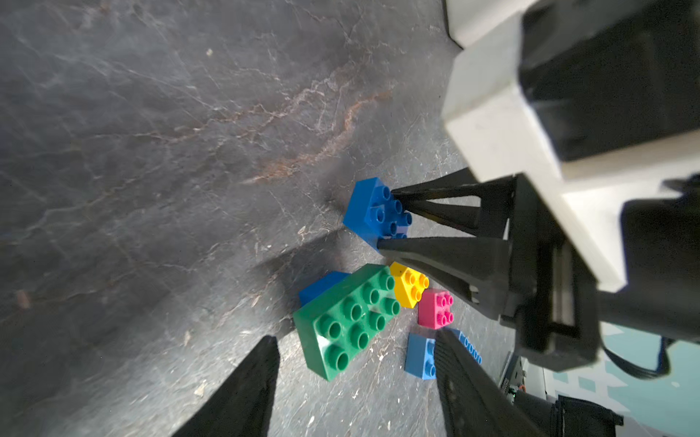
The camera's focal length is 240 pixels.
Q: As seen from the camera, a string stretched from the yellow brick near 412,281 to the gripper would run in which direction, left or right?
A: left
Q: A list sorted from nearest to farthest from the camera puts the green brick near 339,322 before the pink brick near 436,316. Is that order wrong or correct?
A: correct
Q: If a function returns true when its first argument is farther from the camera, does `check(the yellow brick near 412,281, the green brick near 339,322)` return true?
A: yes
